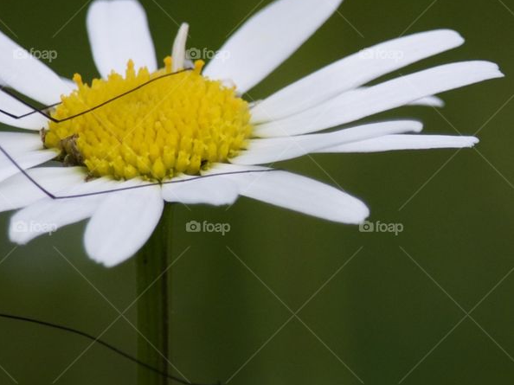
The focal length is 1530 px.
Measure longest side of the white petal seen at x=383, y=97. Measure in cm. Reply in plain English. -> The longest side of the white petal seen at x=383, y=97 is approximately 1.7 cm.
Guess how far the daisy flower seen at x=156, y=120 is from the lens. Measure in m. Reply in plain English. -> Seen from the camera, the daisy flower seen at x=156, y=120 lies at a depth of 0.108 m.
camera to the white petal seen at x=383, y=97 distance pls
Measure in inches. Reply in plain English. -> The range from the camera to the white petal seen at x=383, y=97 is 4.1 in.
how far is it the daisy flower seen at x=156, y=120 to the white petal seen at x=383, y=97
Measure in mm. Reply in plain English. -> The real-world distance between the daisy flower seen at x=156, y=120 and the white petal seen at x=383, y=97 is approximately 16 mm.
